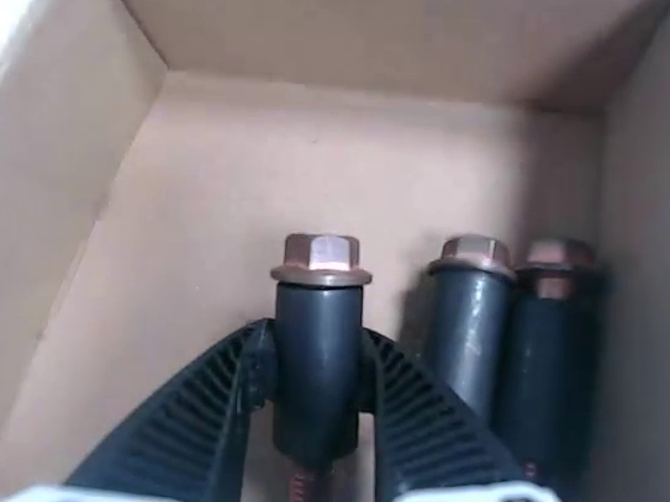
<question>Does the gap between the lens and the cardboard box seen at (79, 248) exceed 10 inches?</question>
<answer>nope</answer>
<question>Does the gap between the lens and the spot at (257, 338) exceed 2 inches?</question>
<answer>yep</answer>
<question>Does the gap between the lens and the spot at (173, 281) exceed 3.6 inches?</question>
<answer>yep</answer>
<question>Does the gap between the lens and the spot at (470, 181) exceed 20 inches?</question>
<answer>nope</answer>
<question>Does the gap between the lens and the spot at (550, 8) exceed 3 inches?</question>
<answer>yep</answer>
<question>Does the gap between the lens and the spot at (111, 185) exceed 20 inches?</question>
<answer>nope</answer>
